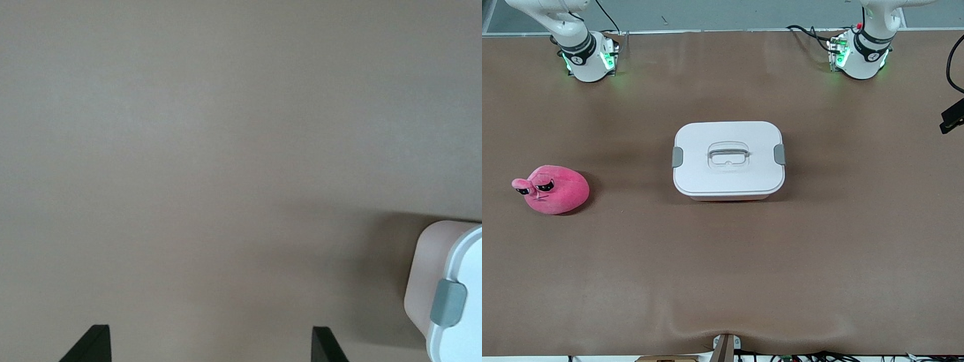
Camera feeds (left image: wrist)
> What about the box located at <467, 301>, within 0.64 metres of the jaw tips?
yes
